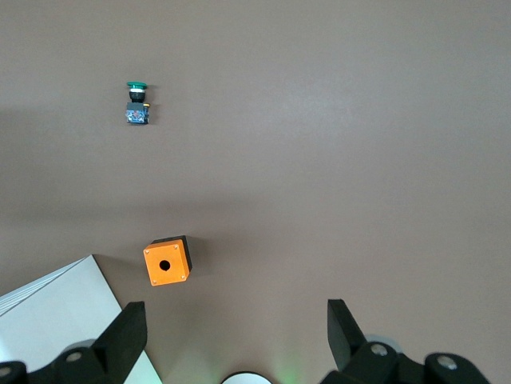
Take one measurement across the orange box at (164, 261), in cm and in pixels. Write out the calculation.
True size ≈ 8.7 cm
Opposite edges: (147, 265), (190, 256)
Apparent size = √((190 - 147)² + (265 - 256)²) = 44 px
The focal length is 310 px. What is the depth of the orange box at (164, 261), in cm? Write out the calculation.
Depth = focal length · true size / apparent size = 310 · 8.7 / 44 = 61.3 cm
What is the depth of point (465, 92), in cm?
61.8
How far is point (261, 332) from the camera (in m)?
0.709
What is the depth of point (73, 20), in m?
0.601
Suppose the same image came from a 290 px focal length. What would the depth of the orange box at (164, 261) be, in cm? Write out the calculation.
Depth = focal length · true size / apparent size = 290 · 8.7 / 44 = 57.3 cm
